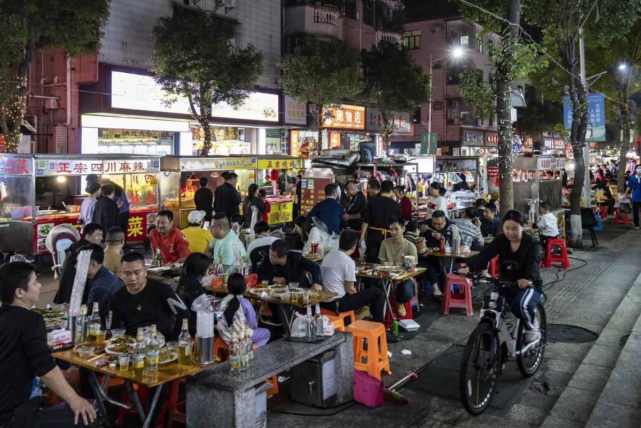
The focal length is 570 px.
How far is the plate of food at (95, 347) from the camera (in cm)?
544.5
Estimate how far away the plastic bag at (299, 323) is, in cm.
610.2
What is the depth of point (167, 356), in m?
5.207
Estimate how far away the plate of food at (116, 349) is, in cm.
531.2
